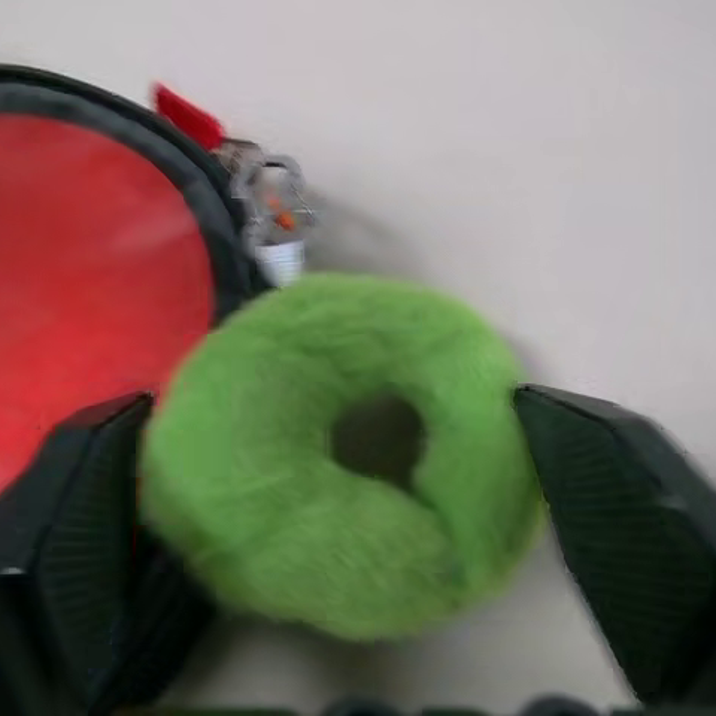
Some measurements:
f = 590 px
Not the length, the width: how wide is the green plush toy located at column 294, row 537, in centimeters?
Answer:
6.0
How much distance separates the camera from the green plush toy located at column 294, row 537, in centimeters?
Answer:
8.0
